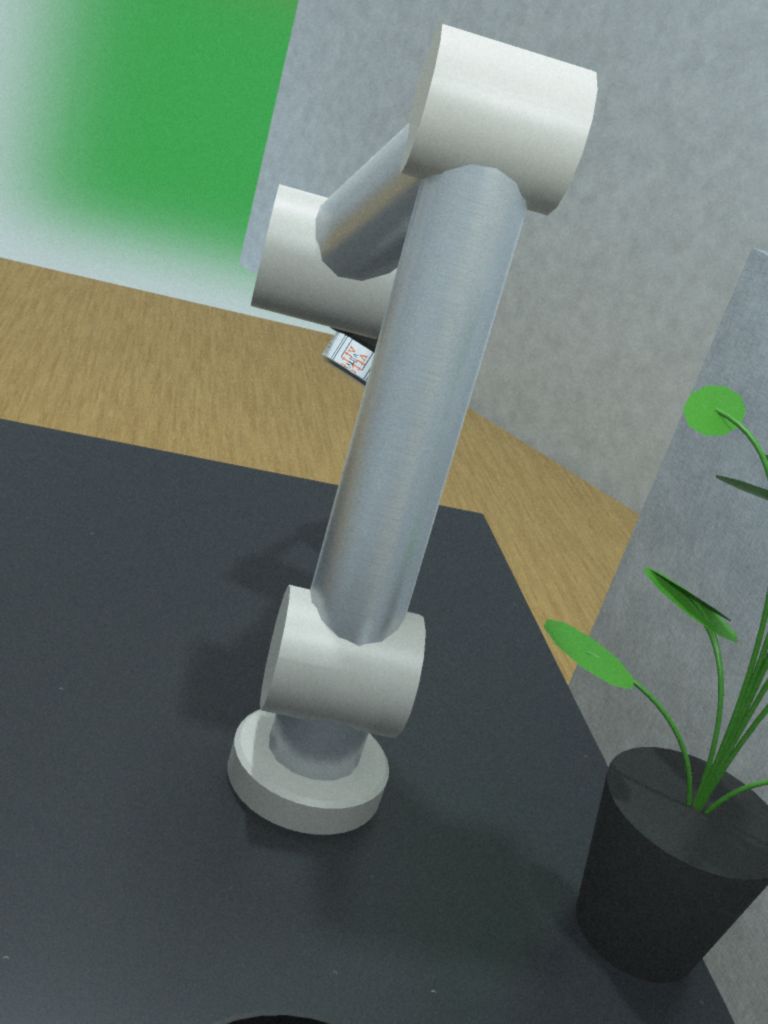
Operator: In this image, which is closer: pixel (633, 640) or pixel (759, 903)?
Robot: pixel (759, 903)
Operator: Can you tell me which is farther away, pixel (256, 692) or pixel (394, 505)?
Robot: pixel (256, 692)
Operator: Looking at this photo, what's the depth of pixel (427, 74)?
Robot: 0.741m
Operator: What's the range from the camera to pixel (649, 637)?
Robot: 1.517m
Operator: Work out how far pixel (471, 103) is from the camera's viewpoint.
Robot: 0.709m
